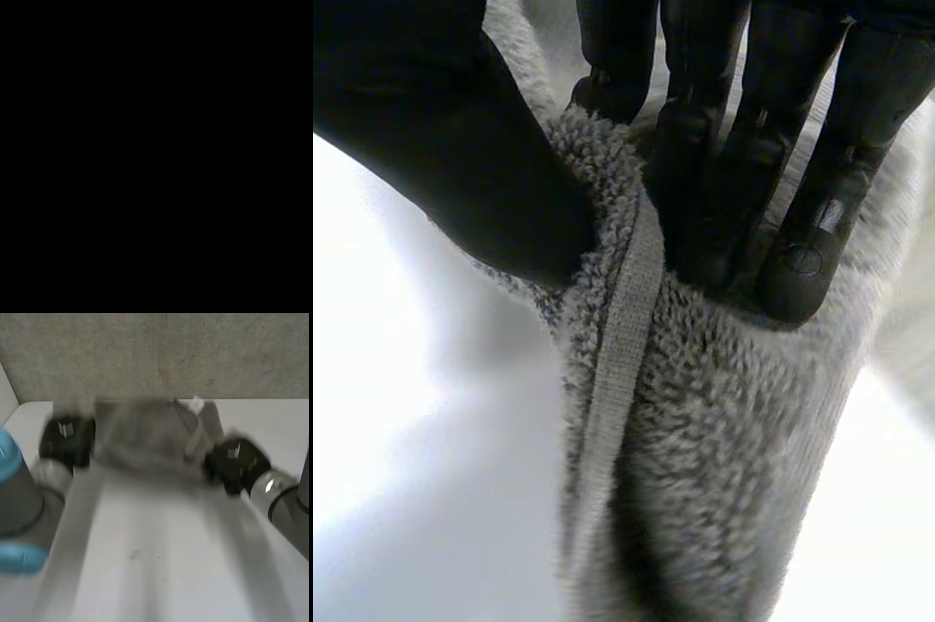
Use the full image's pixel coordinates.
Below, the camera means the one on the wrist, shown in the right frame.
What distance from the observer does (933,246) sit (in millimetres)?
571

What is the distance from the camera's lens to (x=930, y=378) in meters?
0.587

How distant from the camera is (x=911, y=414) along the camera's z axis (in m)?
0.602

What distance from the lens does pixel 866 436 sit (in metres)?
0.538

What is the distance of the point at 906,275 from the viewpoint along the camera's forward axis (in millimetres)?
589

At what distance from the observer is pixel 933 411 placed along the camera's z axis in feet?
1.930
